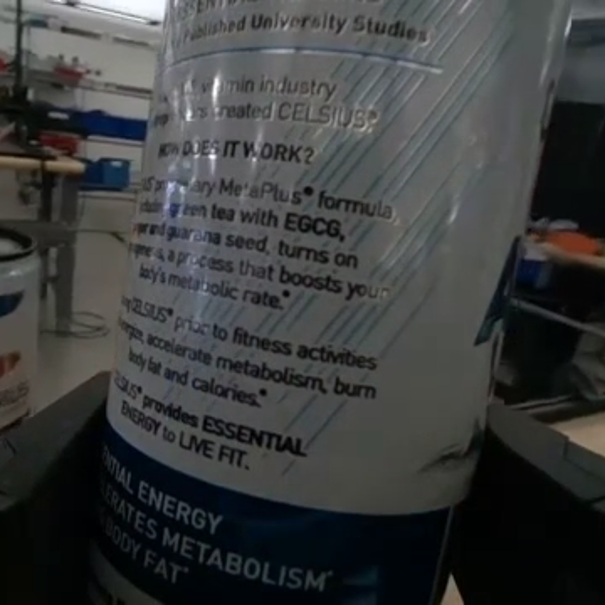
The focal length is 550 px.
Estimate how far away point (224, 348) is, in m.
0.066
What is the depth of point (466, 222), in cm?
6.5
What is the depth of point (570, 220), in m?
4.069
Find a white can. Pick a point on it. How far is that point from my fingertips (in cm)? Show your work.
Where the fingertips would meet: pixel (276, 402), depth: about 11.0 cm
White can: pixel (343, 148), depth: about 6.3 cm
Ahead = object depth - fingertip depth = 6.3 - 11.0 = -4.7 cm
Right of the fingertips: about 0.3 cm
Down from the fingertips: about -3.7 cm
Distance = sqrt(ahead^2 + right^2 + down^2) = sqrt((-4.7)^2 + 0.3^2 + (-3.7)^2) = 6.0 cm
